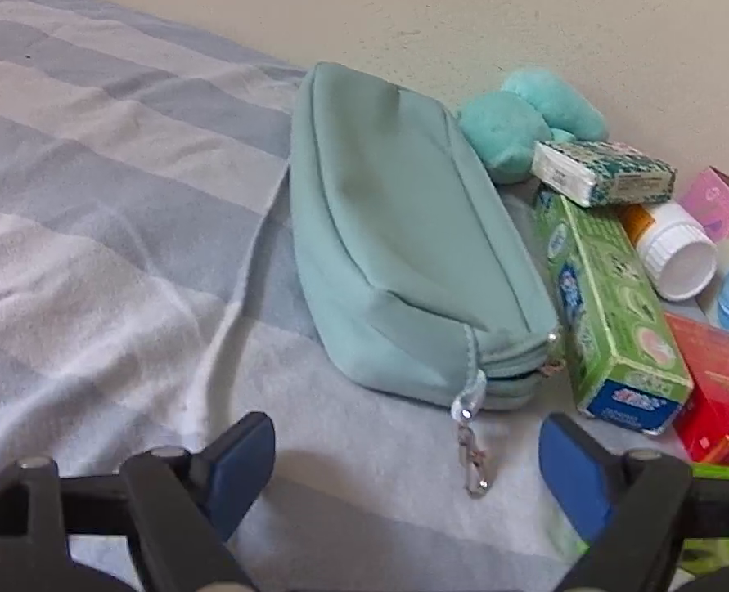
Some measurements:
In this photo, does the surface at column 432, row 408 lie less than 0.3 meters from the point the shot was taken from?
yes

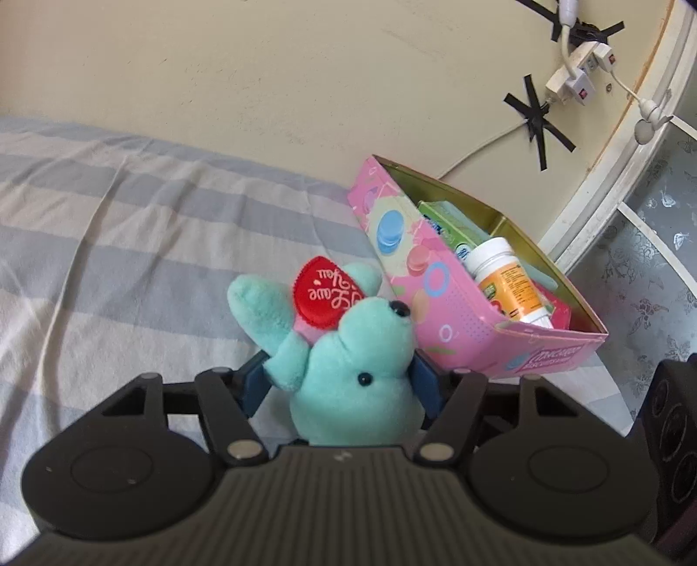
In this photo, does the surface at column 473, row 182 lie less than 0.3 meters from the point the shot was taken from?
no

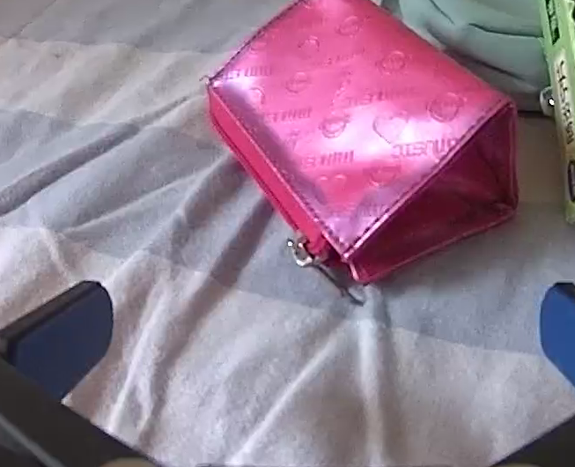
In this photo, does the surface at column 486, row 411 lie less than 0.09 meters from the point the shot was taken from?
no

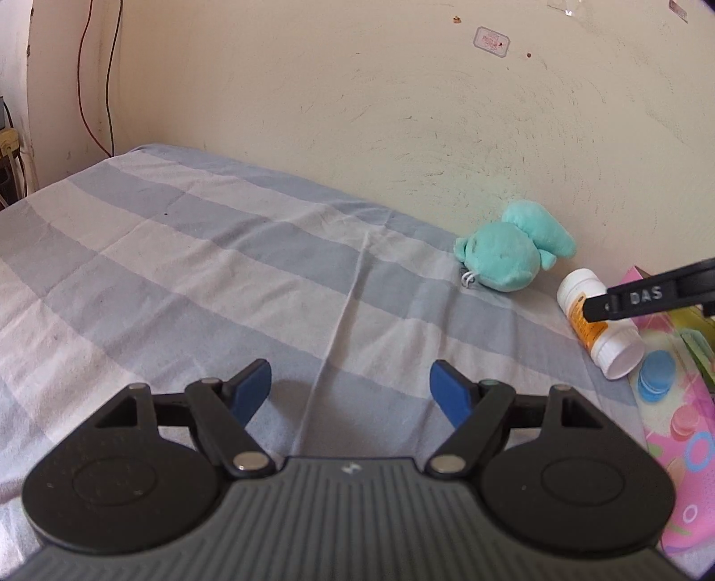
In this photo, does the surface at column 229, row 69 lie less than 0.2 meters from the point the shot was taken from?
no

